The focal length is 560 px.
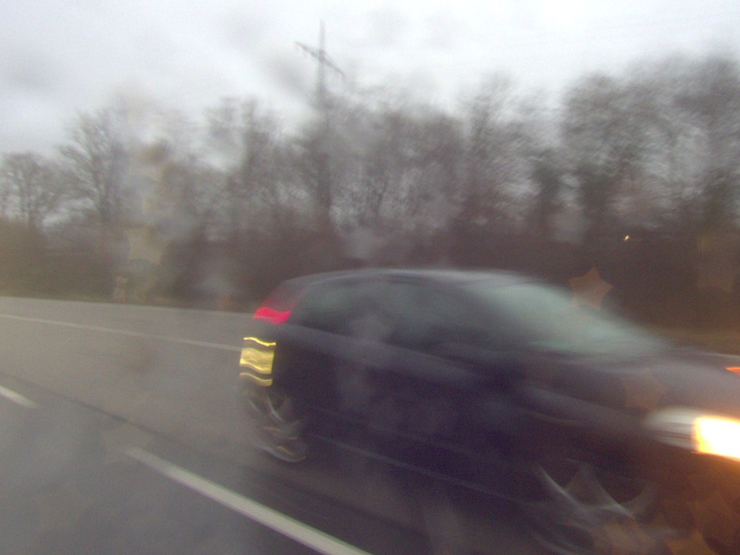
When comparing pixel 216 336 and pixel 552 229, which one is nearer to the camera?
pixel 216 336

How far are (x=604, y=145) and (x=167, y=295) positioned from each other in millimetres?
23025

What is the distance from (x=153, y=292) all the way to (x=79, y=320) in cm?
1297

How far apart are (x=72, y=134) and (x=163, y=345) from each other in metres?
64.3

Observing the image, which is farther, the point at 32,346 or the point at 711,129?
the point at 711,129

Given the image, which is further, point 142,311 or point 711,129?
point 711,129

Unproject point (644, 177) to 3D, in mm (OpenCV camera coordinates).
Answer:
(9117, -3217, 18049)

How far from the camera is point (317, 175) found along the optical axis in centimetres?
3585

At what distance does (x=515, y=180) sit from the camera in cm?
2145

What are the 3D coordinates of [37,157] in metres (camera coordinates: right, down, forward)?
(-40.69, -14.37, 71.31)

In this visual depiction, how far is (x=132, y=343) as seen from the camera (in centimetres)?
1120

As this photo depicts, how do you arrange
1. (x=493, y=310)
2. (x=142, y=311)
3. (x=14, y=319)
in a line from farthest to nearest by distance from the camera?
(x=142, y=311) → (x=14, y=319) → (x=493, y=310)

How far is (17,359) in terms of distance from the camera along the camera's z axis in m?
9.81

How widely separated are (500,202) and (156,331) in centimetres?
1316

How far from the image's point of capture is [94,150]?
66.0 metres

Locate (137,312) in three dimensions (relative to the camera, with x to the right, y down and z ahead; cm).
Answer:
(-767, 113, 1924)

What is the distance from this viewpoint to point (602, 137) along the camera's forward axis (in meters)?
24.4

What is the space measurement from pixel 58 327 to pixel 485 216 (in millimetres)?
13362

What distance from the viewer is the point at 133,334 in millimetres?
12978

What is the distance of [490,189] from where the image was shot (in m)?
21.3

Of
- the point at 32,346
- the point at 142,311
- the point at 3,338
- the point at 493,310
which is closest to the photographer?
the point at 493,310

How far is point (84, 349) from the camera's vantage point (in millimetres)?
10726

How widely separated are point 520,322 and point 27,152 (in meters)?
80.5
